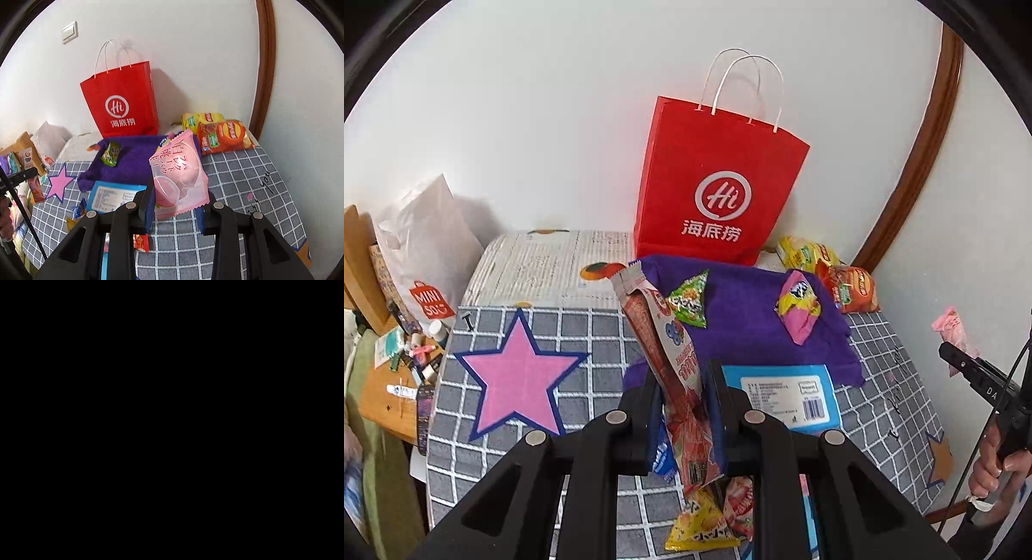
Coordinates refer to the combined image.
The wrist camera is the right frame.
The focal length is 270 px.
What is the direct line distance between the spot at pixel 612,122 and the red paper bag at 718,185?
Approximately 21.0 cm.
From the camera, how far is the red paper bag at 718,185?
About 34.9 cm from the camera.
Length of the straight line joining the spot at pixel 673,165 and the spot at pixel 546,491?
Close to 35.4 cm.
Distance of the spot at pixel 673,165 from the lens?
I'd say 31.9 cm.
